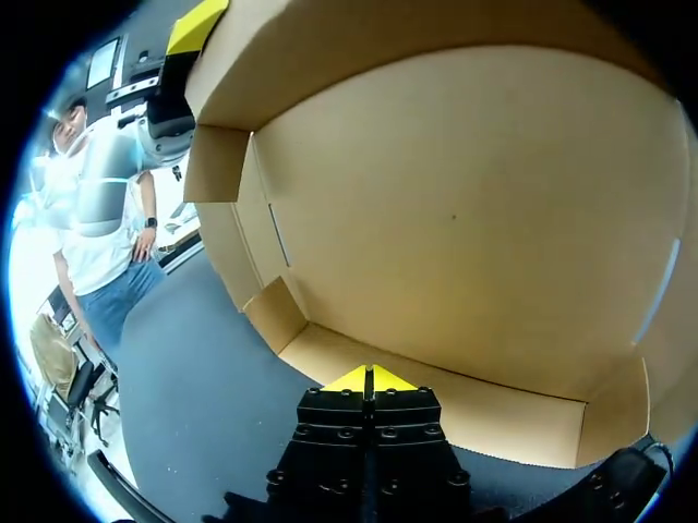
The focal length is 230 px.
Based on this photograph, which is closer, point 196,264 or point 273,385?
point 273,385

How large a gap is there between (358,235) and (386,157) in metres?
0.039

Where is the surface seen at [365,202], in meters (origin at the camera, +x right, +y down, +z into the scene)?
(0.000, -0.033, 0.095)

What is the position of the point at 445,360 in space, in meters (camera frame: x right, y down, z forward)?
(0.041, 0.042, 0.108)

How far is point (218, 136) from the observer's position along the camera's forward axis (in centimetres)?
9.5

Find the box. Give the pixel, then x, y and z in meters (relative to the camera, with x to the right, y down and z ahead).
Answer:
[470, 207], at (0.037, -0.026, 0.073)

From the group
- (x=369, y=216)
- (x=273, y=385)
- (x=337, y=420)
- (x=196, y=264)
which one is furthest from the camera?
(x=196, y=264)

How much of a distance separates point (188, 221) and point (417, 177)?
294.7cm

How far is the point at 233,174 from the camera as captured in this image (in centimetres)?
11.3

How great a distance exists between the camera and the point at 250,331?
0.569 ft

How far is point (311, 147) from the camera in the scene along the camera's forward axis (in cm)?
9.7

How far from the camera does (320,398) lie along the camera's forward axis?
0.075 metres

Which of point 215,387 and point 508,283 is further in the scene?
point 215,387

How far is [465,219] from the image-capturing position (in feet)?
0.250

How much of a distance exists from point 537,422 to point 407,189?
0.381 feet

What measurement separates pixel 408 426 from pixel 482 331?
50 millimetres

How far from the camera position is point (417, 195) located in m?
0.083

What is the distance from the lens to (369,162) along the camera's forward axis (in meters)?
0.086
